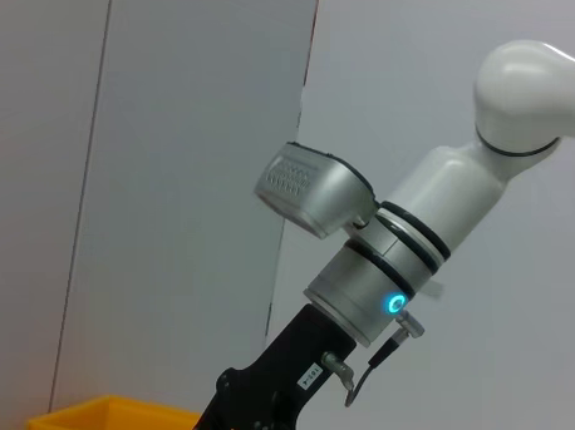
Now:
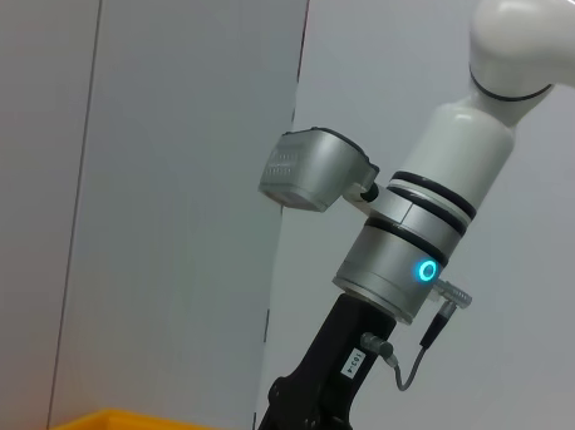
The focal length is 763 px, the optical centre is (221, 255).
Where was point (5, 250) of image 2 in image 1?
[12, 237]
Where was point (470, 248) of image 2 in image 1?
[470, 249]
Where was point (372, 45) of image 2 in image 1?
[379, 46]
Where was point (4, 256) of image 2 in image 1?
[11, 243]
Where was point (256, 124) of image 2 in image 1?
[263, 121]
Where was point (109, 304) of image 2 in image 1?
[113, 292]
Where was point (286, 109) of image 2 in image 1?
[291, 112]
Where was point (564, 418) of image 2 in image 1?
[557, 417]
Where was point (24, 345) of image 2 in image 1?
[29, 330]
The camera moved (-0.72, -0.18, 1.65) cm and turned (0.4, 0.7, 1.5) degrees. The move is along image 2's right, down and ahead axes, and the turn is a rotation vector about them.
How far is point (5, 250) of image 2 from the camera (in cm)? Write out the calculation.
In image 1: (12, 237)
Lens distortion: small
Without the rotation = (12, 237) rotated by (-0.4, -0.7, -1.5) degrees = (2, 248)
Shift in x = 2 - 5 = -3 px, too small to triangulate
Depth by eye ~ 56.8 cm
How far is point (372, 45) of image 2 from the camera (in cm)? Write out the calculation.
In image 1: (379, 46)
Lens distortion: small
Without the rotation = (379, 46) rotated by (-0.4, -0.7, -1.5) degrees = (364, 48)
Shift in x = 364 - 372 = -8 px, too small to triangulate
Depth by eye ~ 95.0 cm
